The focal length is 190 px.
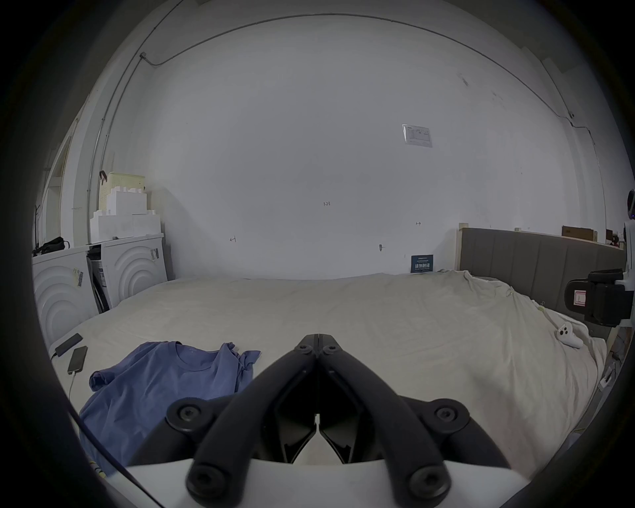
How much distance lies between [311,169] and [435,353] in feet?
3.692

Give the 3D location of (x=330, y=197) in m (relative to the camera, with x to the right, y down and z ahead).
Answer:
(0.077, -0.354, 1.128)

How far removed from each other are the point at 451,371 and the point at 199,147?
1815mm

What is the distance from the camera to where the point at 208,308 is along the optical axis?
67.6 centimetres

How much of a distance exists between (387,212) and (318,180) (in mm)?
483

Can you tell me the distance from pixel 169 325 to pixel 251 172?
1.017m

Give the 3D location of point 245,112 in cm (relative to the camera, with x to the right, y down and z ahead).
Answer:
(-52.4, -102.9, 104.1)

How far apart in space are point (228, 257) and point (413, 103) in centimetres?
177.7

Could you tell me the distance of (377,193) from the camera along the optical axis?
43.71 inches

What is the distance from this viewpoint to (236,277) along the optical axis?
122.9 cm

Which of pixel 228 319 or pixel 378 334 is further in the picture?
pixel 228 319

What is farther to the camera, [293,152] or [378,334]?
[293,152]

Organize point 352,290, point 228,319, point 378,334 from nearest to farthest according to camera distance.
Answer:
1. point 378,334
2. point 228,319
3. point 352,290

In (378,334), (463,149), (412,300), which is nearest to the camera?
(378,334)

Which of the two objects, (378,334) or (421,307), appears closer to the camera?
(378,334)

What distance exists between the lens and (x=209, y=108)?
103.3 centimetres

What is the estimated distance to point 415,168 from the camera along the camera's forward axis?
106.6 centimetres

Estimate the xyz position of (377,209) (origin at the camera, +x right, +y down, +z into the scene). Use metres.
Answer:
(0.377, -0.287, 1.125)

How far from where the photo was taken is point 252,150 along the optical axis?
1.094 metres

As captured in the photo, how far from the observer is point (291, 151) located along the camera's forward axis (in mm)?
1089

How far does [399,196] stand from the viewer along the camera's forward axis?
110.5 centimetres

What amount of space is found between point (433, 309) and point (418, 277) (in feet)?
1.472

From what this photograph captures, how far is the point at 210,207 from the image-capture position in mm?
1166
